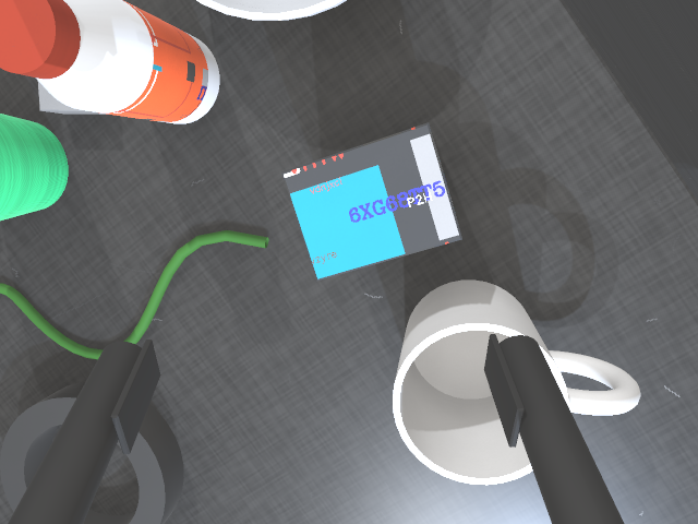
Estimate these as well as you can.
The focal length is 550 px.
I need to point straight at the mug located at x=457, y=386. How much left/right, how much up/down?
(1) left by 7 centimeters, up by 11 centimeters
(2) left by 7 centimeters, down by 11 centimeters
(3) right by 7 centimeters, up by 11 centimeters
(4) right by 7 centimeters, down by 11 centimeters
4

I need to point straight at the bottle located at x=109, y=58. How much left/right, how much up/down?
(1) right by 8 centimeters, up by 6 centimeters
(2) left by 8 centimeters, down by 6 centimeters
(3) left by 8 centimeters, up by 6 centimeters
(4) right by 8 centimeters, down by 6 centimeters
3

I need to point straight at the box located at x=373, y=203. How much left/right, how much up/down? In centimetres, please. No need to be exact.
right by 2 centimeters, up by 1 centimeter

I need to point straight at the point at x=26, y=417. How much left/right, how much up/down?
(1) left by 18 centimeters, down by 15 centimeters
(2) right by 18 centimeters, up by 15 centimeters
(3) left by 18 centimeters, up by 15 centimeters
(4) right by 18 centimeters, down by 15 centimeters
1

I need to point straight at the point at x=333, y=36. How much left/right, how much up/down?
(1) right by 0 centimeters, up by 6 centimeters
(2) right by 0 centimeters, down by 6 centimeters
1

